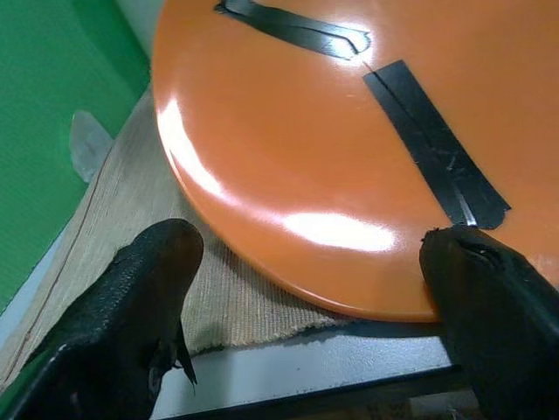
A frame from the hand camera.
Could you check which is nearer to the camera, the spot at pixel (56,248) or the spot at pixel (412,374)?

I'd say the spot at pixel (412,374).

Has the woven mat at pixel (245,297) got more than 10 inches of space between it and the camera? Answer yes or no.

no

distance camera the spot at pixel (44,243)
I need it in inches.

The spot at pixel (44,243) sits about 7.7 inches away.

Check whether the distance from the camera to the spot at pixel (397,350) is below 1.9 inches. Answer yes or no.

no

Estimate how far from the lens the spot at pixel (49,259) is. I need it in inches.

The spot at pixel (49,259) sits about 7.6 inches away.

